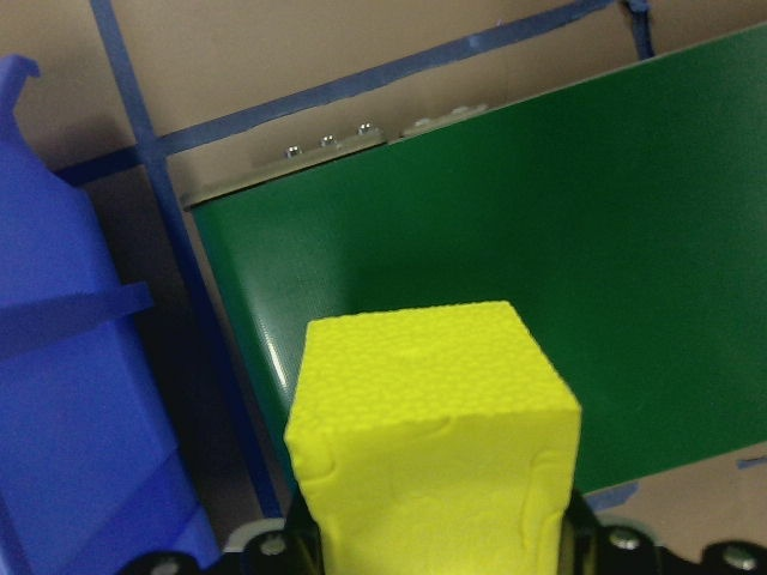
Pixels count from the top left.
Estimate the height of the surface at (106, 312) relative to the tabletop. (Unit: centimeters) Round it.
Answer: 4 cm
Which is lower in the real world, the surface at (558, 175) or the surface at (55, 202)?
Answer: The surface at (55, 202)
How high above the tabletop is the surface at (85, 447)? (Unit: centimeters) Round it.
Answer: 8 cm
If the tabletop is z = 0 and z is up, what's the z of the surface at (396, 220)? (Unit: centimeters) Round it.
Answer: 7 cm
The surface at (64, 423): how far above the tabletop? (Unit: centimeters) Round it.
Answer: 9 cm
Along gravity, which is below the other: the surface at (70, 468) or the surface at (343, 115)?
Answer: The surface at (343, 115)
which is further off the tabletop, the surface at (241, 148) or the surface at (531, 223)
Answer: The surface at (531, 223)
